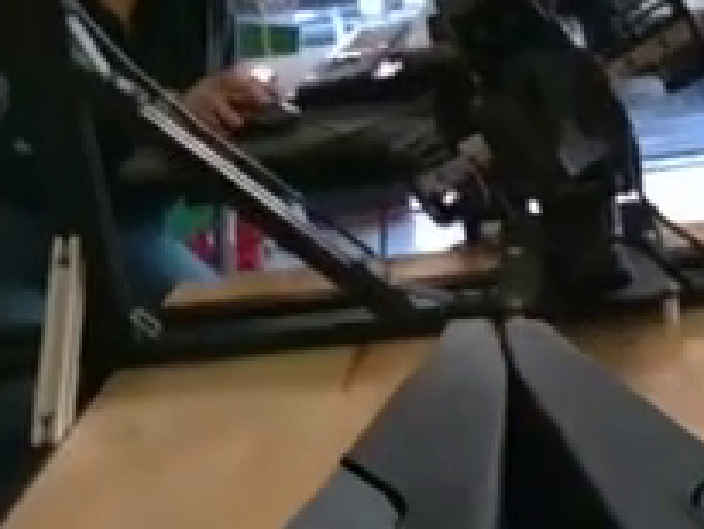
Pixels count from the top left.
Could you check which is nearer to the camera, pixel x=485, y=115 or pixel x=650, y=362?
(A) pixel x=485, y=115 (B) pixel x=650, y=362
A

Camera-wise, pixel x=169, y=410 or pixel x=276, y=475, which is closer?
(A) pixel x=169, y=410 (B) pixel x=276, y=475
B

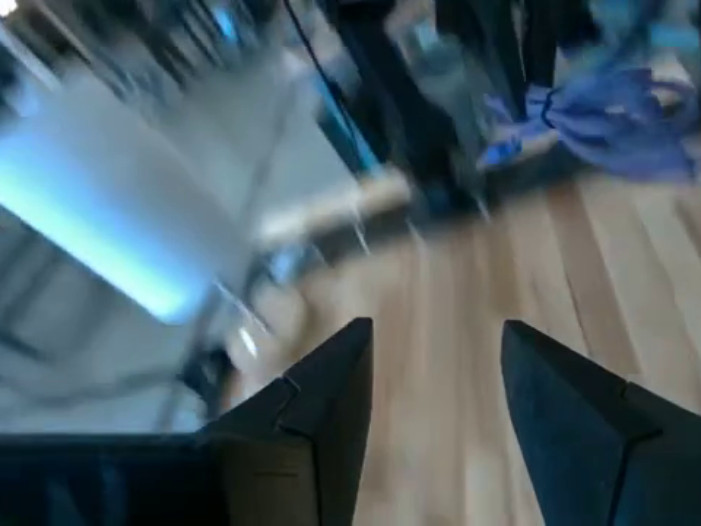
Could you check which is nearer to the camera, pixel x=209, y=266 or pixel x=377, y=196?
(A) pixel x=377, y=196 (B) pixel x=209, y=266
B

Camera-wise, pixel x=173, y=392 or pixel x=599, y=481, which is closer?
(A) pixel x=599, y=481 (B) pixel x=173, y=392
A

